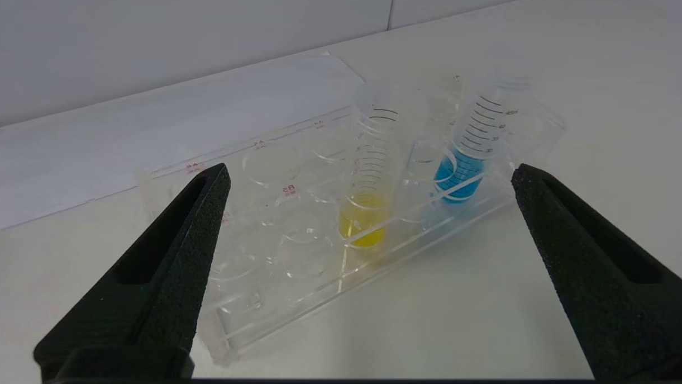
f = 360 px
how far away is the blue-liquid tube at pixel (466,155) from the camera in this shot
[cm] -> 20.2 centimeters
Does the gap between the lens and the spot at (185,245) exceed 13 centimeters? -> no
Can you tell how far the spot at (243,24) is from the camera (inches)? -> 13.3 inches
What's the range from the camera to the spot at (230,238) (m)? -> 0.237 meters
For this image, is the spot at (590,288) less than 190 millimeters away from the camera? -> yes
